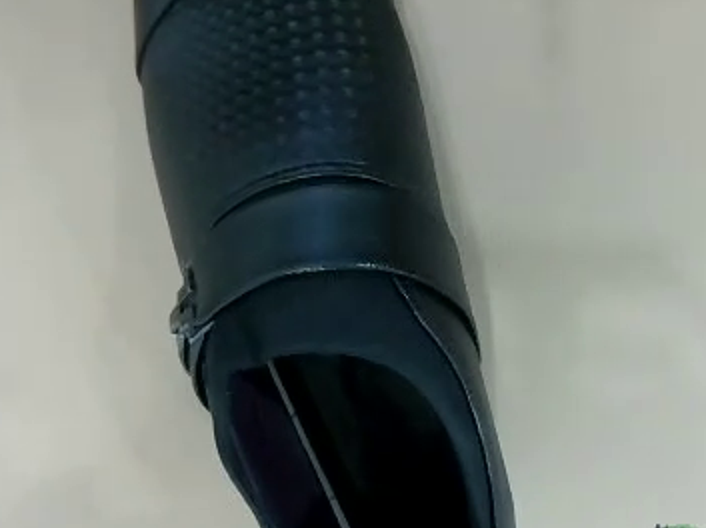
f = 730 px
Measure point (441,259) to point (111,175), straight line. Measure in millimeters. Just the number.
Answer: 139
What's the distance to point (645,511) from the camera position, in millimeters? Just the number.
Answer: 244
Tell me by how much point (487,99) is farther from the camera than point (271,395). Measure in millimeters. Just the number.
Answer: 61
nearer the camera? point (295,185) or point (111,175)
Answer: point (295,185)
